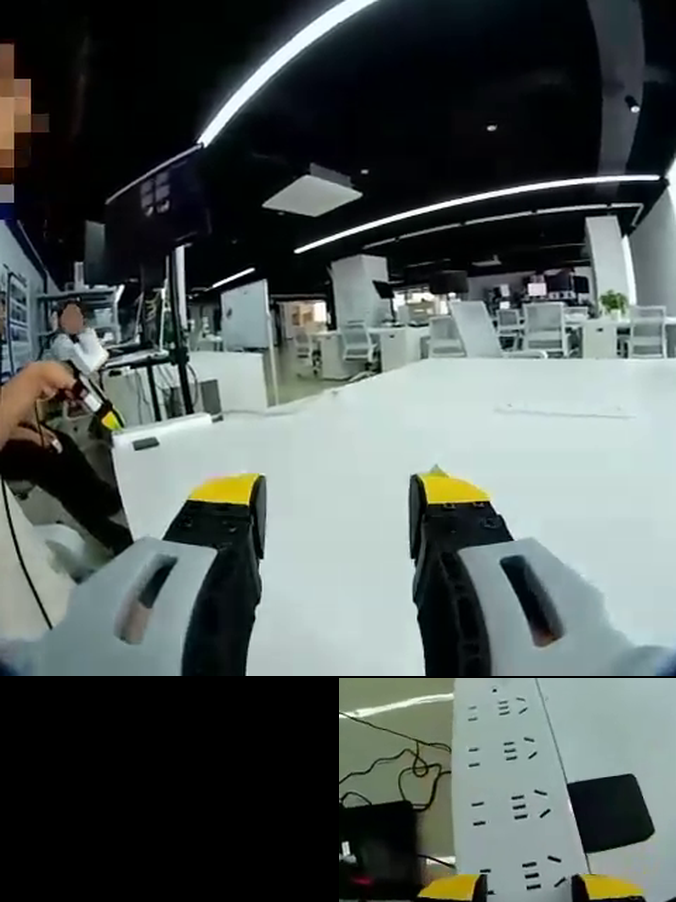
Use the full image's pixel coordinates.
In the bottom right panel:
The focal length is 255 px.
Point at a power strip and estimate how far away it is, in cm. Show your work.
Position in the image: (515, 792)
Endpoints: (452, 811), (565, 783)
Apparent size = √((565 − 452)² + (811 − 783)²) = 116 px
Real size ≈ 7.3 cm
Distance from the camera = focal length × real size / apparent size = 255 × 7.3 / 116 = 16.0 cm
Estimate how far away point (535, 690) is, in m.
0.207
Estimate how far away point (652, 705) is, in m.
0.229
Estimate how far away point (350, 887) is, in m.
0.681
